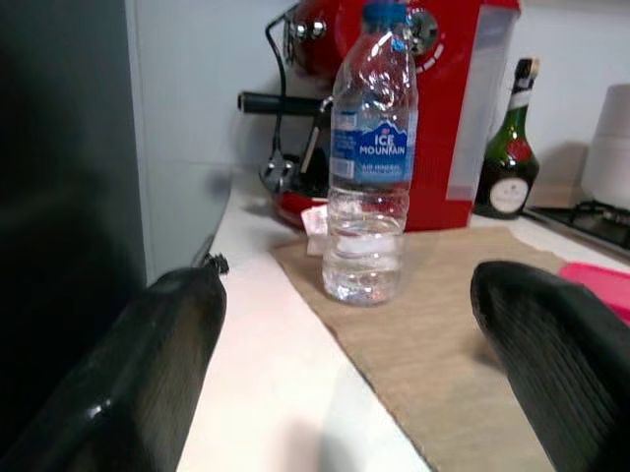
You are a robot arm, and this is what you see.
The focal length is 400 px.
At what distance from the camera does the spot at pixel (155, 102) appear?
62.4cm from the camera.

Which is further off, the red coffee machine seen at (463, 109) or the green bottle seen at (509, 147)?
Looks like the green bottle.

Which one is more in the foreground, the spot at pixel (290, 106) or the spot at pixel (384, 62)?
The spot at pixel (384, 62) is nearer.

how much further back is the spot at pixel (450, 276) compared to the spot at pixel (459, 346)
I'd say 11.2cm.

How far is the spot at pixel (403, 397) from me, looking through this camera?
Close to 21.4cm.

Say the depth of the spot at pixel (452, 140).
Maybe 46.8cm.

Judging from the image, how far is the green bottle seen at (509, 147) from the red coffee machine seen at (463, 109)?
Roughly 19.9cm.

